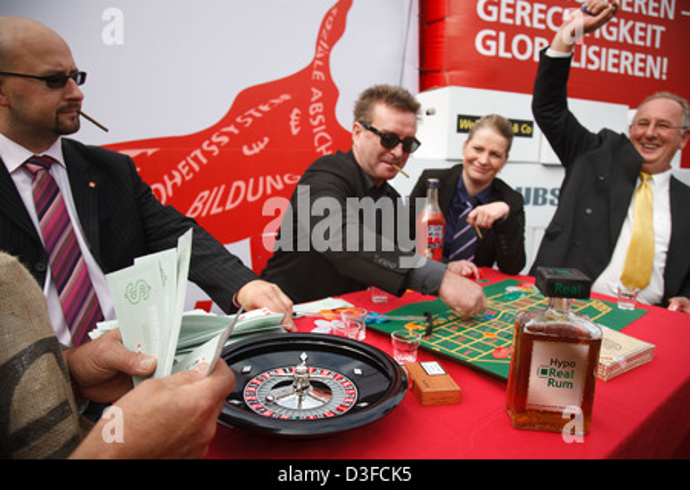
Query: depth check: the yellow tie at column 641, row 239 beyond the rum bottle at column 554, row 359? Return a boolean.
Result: true
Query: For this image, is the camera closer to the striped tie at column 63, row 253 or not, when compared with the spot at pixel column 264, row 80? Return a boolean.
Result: true
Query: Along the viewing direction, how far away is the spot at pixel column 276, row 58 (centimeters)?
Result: Somewhere near 219.6 centimeters.
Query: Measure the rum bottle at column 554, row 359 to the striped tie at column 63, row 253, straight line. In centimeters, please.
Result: It comes to 101.7 centimeters.
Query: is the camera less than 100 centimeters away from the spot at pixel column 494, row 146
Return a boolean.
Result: false
